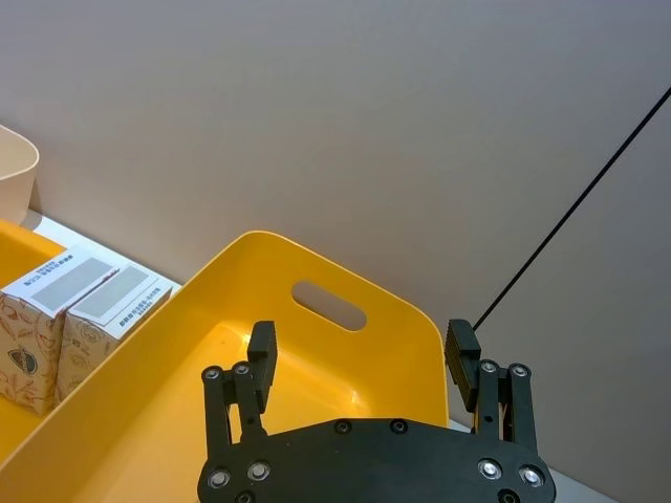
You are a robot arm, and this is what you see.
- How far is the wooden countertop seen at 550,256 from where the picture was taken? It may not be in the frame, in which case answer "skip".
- skip
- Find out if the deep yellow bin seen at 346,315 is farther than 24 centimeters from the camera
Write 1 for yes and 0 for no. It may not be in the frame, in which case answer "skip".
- 1
